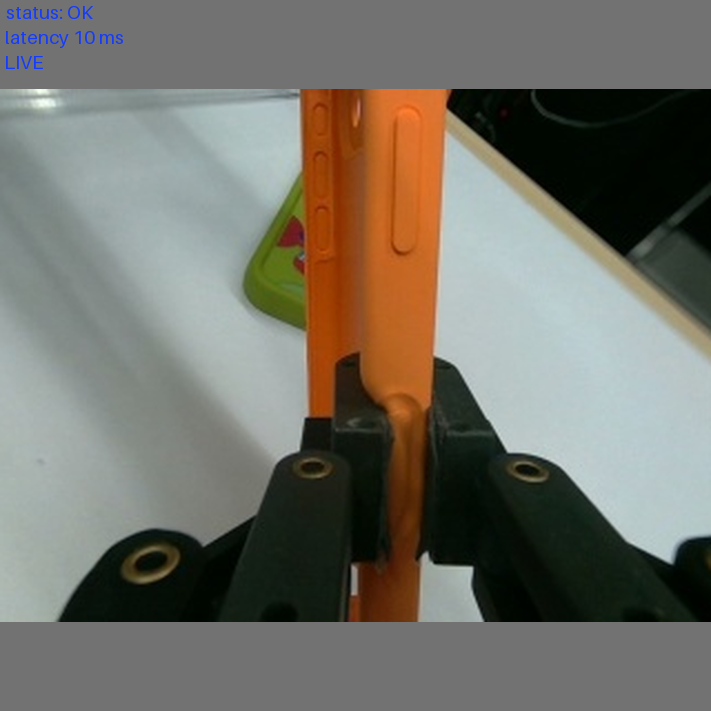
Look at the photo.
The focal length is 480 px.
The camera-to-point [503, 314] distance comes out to two hundred eighty-one millimetres.
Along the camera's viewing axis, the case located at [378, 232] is seventy-one millimetres out.
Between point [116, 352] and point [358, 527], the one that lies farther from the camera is point [116, 352].
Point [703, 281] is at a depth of one thousand four hundred fifty-nine millimetres.
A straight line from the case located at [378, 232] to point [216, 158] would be two hundred twenty-six millimetres long.
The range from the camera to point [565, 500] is sixty-three millimetres.
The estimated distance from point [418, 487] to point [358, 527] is twelve millimetres.
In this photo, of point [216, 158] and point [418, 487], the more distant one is point [216, 158].
